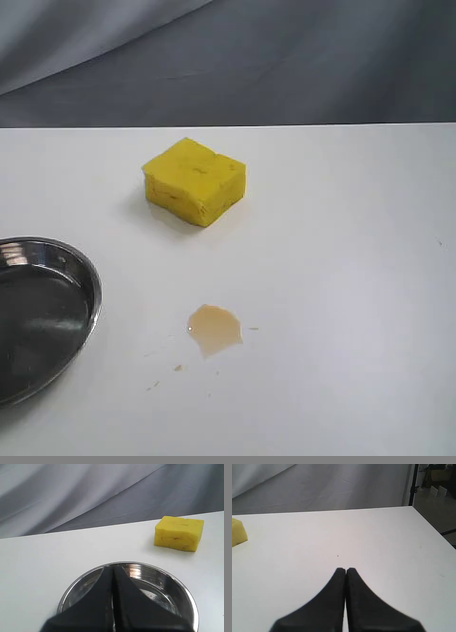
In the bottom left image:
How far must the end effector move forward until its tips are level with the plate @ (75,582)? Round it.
It's 20 centimetres.
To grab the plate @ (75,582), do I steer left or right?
Confirmed: left.
